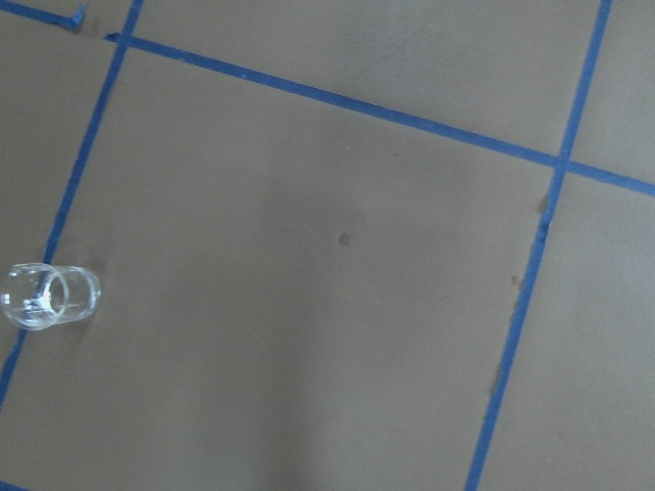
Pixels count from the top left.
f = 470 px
From point column 12, row 234, how far is point column 506, row 416 (mm)?
451 mm
Need depth of point column 424, row 401 from the camera. Give it in mm.
399 mm
How far off is point column 4, row 386 from point column 216, row 325 (mm)?
188 mm
What is the Euclidean distance between point column 122, row 189 and point column 348, row 425 (mm)?
281 mm
Point column 348, row 425 is how far from the camera (mm)?
398 mm
Find the depth of point column 122, row 189. Give it in mm.
413 mm
Check whether the distance from the camera to point column 216, row 325 is below 200 mm. (yes/no)
no
Tell me how far into the scene point column 12, row 234 sits, measured from the camera. Give it in mm.
410 mm
